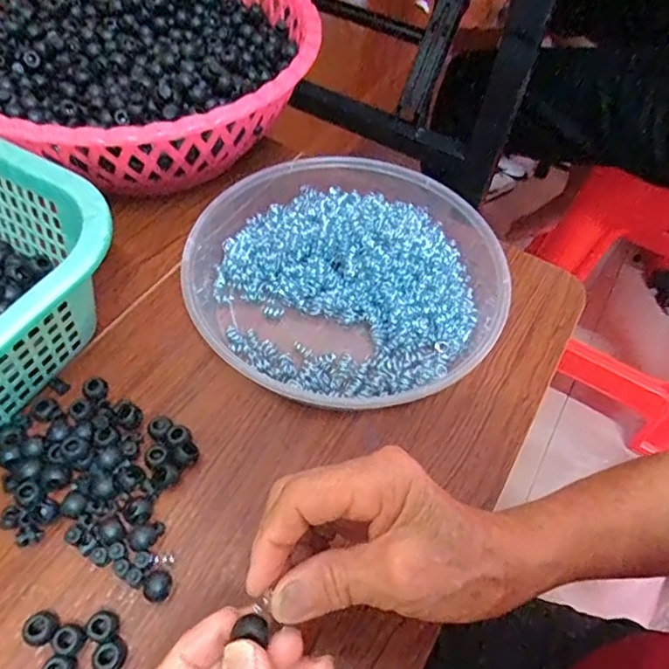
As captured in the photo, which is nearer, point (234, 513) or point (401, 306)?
point (234, 513)

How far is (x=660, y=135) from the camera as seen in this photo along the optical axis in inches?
23.32

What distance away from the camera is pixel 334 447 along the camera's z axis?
1.127ft

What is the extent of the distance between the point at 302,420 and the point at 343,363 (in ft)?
0.17

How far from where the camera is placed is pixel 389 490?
8.69 inches

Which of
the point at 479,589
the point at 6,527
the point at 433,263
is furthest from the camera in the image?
the point at 433,263

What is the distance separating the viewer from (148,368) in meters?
0.38

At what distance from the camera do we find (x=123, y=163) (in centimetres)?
39.6

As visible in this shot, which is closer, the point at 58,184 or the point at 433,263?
the point at 58,184

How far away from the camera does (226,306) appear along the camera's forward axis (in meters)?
0.41

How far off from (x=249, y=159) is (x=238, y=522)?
1.063ft

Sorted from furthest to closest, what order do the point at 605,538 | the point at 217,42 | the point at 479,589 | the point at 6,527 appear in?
the point at 217,42
the point at 6,527
the point at 605,538
the point at 479,589

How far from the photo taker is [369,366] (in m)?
0.37

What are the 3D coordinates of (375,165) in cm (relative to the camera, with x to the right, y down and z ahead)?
(3.4, -14.0, 45.2)

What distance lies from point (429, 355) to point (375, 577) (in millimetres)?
193

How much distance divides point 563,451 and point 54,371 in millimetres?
866

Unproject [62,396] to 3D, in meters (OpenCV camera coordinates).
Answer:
(-0.179, 0.040, 0.358)

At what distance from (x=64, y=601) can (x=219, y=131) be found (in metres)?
0.32

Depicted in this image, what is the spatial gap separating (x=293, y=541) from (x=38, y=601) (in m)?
0.17

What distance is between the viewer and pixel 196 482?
33.3 centimetres

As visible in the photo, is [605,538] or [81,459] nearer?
[605,538]

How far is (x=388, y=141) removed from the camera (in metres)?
0.64

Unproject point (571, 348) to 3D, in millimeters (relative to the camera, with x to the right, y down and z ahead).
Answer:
(393, 24, 904)
